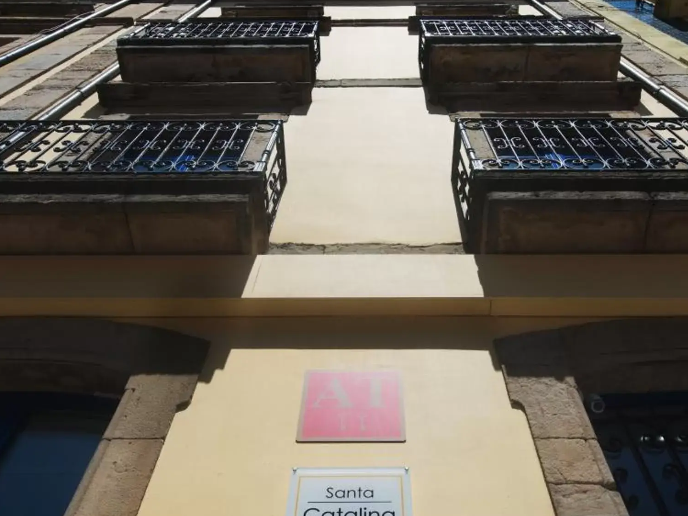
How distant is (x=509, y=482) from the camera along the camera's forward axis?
10.4 feet

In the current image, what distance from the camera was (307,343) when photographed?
413 centimetres

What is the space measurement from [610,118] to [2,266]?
232 inches

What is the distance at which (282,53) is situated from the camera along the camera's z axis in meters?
8.02

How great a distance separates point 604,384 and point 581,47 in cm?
562

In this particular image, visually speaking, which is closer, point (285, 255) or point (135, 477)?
point (135, 477)

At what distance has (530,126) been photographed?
5.98m

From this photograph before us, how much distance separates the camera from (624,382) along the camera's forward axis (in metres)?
3.88

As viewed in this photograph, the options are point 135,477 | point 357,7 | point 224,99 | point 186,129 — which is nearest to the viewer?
point 135,477

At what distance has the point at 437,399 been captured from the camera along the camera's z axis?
3653mm

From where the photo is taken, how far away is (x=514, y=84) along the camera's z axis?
754 cm

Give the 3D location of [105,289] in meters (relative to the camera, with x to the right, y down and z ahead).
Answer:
(-1.80, 0.24, 4.36)

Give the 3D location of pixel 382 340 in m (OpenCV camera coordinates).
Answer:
(0.29, 0.60, 4.12)

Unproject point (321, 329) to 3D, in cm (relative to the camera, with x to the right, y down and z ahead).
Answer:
(-16, 53, 423)

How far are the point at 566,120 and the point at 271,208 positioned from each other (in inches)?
125

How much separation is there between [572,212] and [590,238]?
292 mm

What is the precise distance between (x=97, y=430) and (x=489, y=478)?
2.78 m

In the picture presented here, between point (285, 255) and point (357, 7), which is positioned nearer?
point (285, 255)

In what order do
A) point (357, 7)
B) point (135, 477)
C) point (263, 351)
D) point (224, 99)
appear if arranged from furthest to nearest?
point (357, 7)
point (224, 99)
point (263, 351)
point (135, 477)

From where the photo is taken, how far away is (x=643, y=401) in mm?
3950

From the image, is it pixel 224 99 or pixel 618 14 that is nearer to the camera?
pixel 224 99

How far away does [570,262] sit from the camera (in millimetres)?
4420

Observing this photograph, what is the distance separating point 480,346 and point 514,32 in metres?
6.42
